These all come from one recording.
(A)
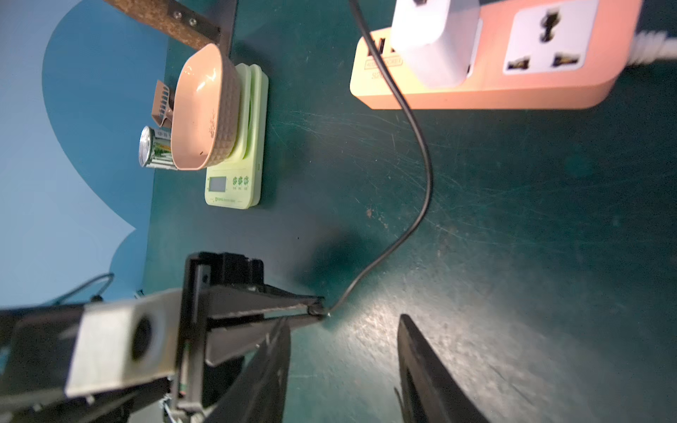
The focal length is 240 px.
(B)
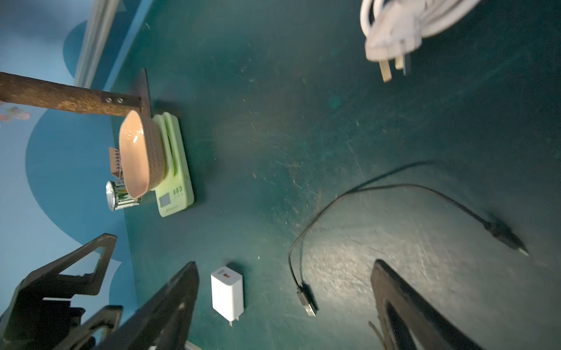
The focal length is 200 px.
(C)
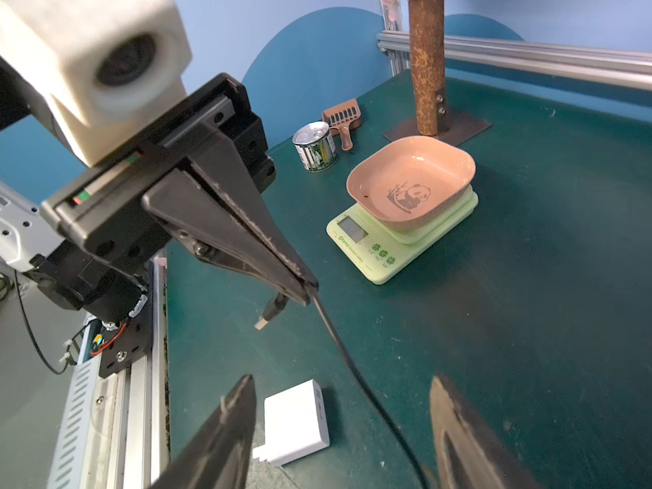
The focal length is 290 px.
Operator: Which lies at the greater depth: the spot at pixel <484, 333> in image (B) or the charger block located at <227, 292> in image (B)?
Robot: charger block located at <227, 292> in image (B)
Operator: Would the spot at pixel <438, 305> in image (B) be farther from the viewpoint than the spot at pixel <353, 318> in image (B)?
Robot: nope
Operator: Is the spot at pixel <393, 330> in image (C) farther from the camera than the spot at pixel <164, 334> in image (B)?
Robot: yep
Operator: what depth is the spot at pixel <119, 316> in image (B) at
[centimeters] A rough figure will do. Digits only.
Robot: 21
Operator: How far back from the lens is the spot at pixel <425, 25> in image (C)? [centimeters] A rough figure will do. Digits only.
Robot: 40
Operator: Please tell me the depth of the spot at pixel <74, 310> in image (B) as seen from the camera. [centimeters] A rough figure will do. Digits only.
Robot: 20
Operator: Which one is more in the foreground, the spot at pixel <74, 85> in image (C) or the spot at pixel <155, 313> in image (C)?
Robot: spot at pixel <74, 85> in image (C)
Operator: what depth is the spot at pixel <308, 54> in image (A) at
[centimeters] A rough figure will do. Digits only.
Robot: 28
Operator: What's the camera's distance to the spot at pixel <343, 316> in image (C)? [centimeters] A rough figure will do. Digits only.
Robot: 36
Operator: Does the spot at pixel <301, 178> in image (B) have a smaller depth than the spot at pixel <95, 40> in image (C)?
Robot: nope
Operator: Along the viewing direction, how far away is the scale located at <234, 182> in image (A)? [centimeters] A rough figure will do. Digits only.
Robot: 34
